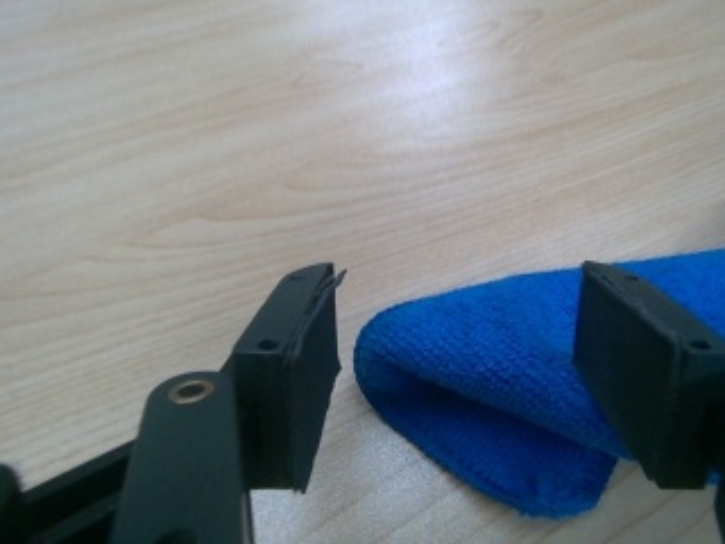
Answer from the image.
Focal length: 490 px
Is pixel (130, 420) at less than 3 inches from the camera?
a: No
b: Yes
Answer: a: No
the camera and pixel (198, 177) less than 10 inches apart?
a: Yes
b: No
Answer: a: Yes
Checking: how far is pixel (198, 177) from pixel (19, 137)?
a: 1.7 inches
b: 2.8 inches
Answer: b: 2.8 inches
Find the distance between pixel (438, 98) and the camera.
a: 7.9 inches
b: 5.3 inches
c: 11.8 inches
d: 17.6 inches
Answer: a: 7.9 inches
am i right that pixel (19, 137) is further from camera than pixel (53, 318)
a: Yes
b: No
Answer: a: Yes
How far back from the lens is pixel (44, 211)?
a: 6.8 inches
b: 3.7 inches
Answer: a: 6.8 inches
